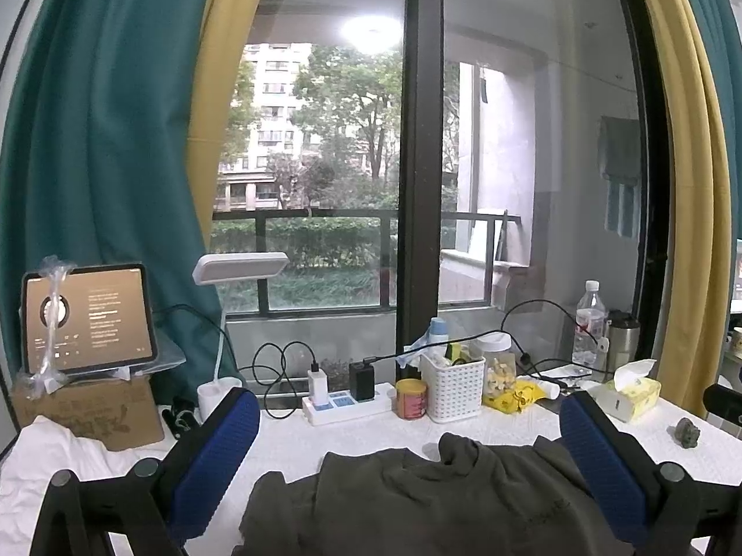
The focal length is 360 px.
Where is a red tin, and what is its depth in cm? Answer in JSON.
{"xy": [410, 398], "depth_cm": 61.3}
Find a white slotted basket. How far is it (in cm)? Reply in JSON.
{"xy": [451, 388], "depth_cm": 59.7}
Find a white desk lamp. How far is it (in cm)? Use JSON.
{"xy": [238, 268], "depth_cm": 42.6}
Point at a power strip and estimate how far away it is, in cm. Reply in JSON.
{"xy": [349, 407], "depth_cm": 61.1}
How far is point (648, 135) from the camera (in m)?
0.88
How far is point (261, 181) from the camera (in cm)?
61.4
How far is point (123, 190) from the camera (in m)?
0.41
